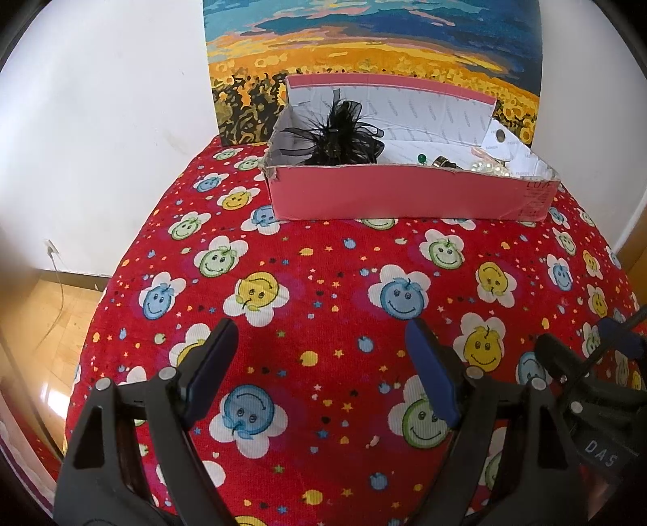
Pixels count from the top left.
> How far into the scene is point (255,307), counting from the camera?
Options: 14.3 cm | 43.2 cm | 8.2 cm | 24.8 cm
14.3 cm
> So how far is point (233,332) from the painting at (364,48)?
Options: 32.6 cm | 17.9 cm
32.6 cm
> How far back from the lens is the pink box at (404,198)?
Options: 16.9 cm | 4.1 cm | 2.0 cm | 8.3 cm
16.9 cm
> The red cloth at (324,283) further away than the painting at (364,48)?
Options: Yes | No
No
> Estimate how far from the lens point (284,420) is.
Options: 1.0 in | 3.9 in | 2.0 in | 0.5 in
3.9 in
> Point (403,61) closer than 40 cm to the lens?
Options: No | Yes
Yes
